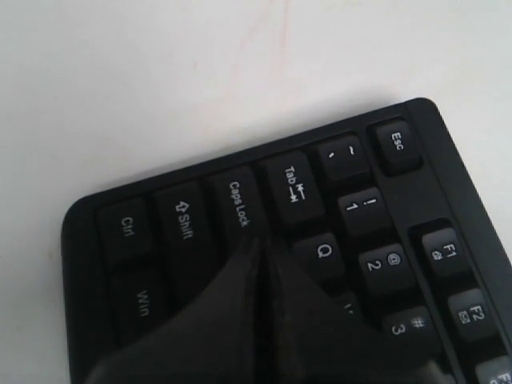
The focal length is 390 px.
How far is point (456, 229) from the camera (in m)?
0.127
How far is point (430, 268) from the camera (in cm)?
12.2
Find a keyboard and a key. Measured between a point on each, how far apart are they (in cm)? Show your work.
Keyboard: pixel (369, 196), depth ≈ 12.9 cm
Key: pixel (123, 223), depth ≈ 13.2 cm
Gap in the image plane ≈ 8.2 cm
Depth gap = 13.2 - 12.9 = 0.3 cm
Straight-line distance = sqrt(gap in the image plane^2 + depth gap^2) = sqrt(8.2^2 + 0.3^2) = 8.2 cm
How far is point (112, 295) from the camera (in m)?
0.127
